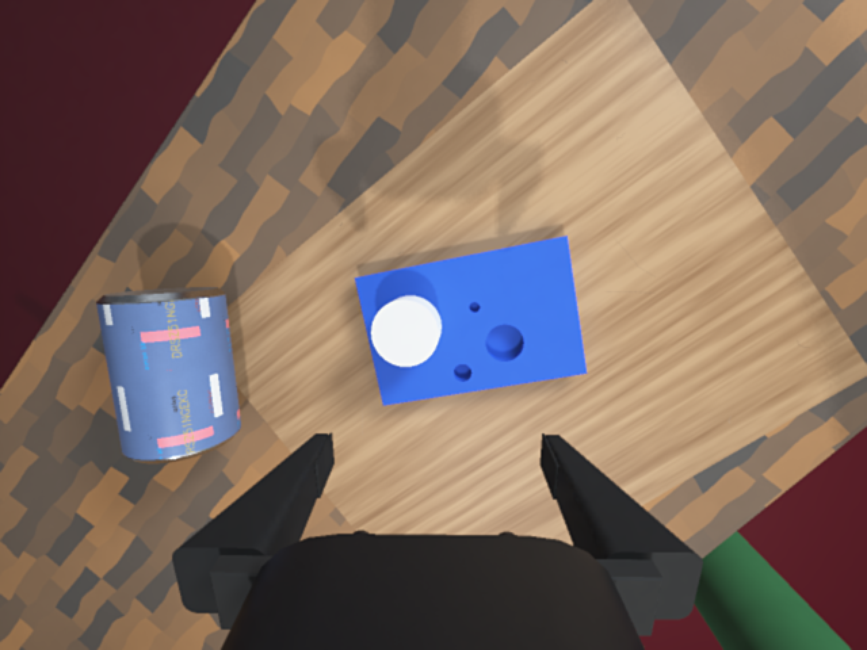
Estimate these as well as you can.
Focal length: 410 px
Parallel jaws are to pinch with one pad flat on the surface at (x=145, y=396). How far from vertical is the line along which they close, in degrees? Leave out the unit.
10
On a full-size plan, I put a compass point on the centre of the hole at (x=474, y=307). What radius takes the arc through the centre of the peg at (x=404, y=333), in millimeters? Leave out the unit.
48
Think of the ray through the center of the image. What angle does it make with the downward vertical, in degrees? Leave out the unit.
11
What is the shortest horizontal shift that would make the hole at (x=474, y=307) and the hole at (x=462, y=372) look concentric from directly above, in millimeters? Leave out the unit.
48
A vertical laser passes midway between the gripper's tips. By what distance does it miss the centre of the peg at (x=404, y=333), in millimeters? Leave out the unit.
40
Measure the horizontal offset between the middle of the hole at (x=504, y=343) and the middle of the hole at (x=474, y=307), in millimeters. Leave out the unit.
33
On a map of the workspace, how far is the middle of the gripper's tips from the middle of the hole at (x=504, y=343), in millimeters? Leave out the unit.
41
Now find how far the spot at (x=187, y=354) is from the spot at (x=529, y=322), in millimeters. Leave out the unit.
226
